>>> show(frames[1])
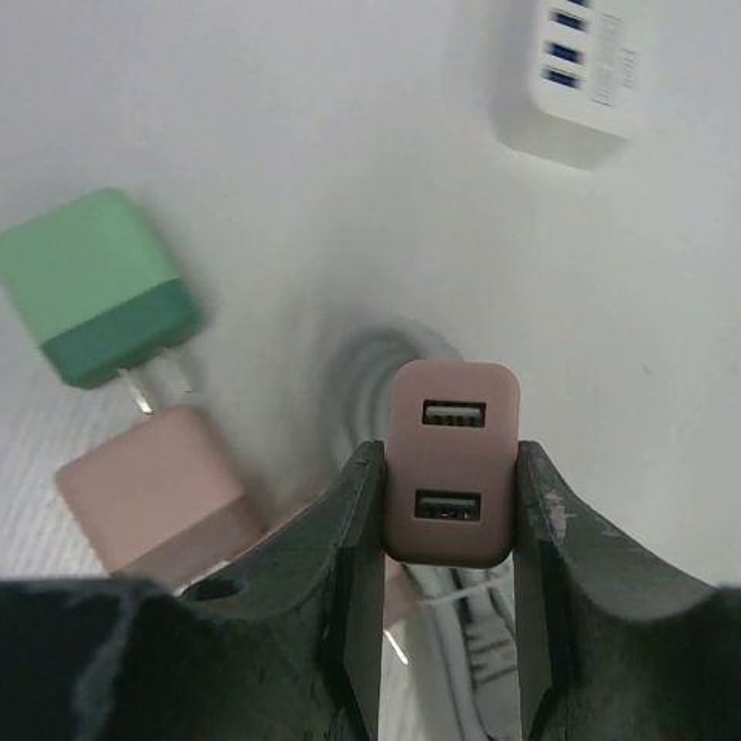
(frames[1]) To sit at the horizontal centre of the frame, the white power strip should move left.
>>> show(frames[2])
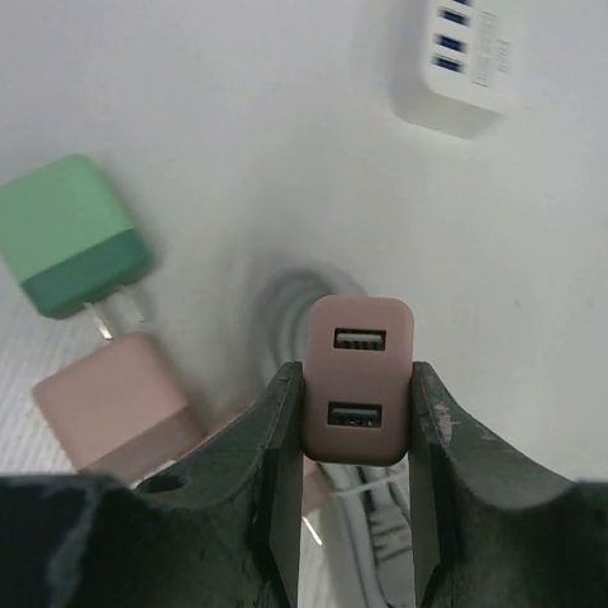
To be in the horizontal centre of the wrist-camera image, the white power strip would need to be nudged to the left.
